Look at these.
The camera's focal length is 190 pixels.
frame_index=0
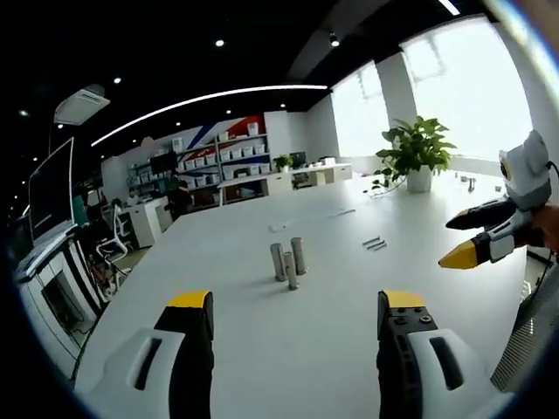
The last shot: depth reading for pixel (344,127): 13.4 feet
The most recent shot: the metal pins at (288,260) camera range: 0.9 feet
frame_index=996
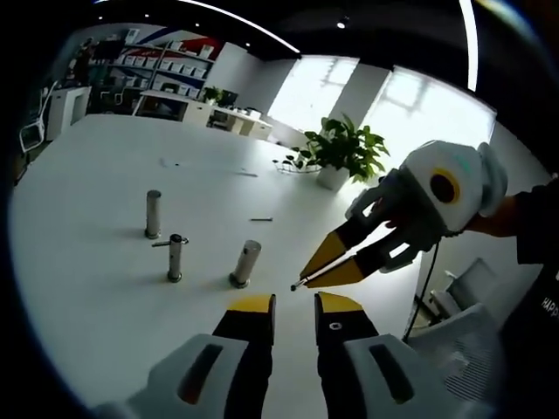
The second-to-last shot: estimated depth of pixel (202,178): 16.5 feet
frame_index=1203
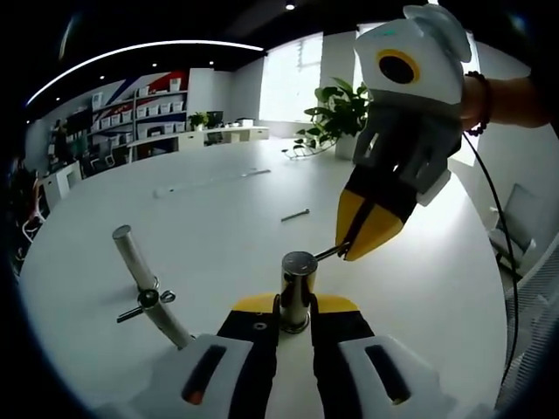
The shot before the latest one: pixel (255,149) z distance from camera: 2.9 feet
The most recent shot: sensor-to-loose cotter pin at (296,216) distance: 0.9 feet
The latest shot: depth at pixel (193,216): 0.8 feet
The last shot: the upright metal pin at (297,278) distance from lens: 0.3 feet
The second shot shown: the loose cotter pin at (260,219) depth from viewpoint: 1.2 feet
